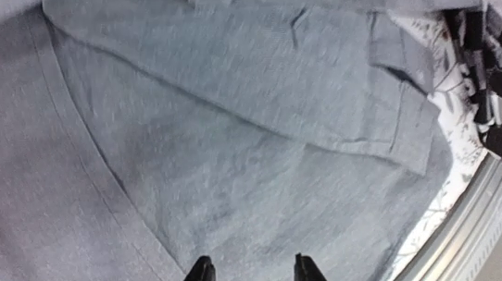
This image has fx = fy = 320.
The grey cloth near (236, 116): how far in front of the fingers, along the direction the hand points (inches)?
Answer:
3.8
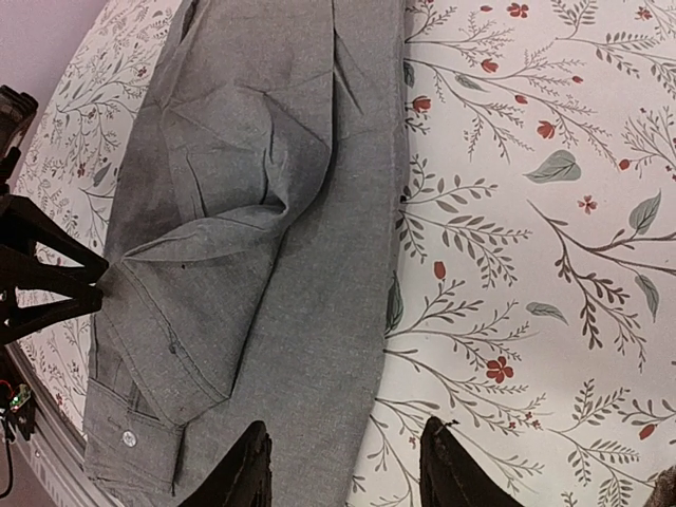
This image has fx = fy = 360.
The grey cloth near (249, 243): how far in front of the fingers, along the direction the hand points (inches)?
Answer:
4.4
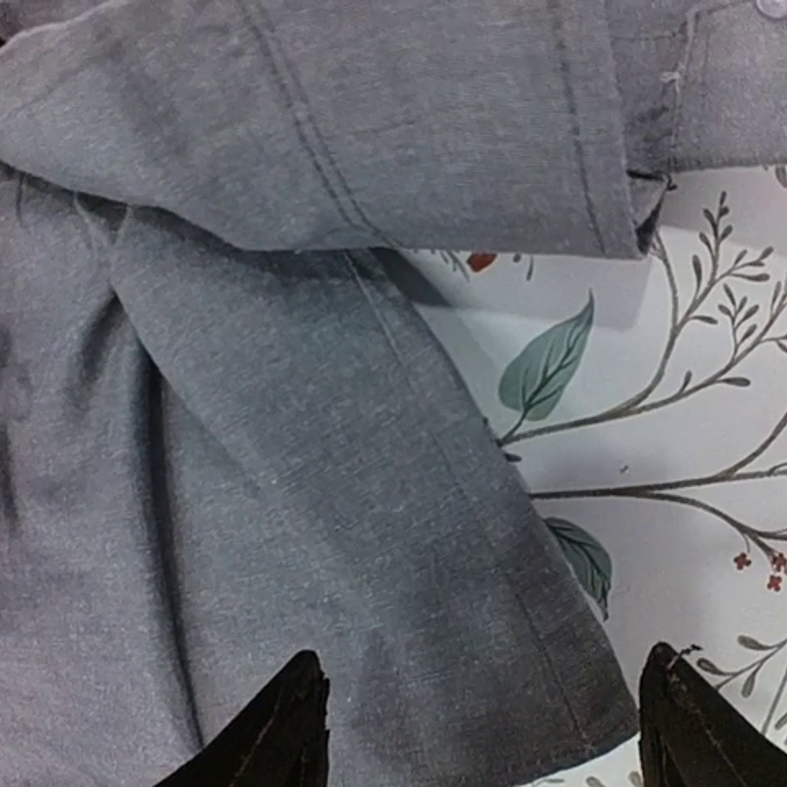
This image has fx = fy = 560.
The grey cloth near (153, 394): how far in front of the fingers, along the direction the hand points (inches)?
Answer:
2.4
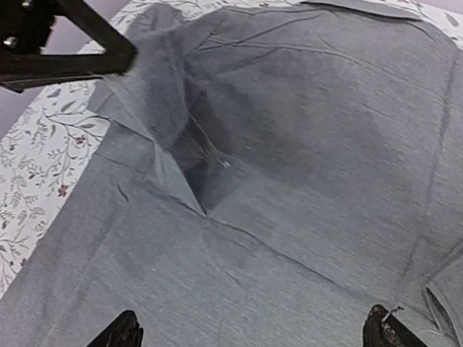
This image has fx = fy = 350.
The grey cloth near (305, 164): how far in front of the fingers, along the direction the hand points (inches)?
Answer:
8.7
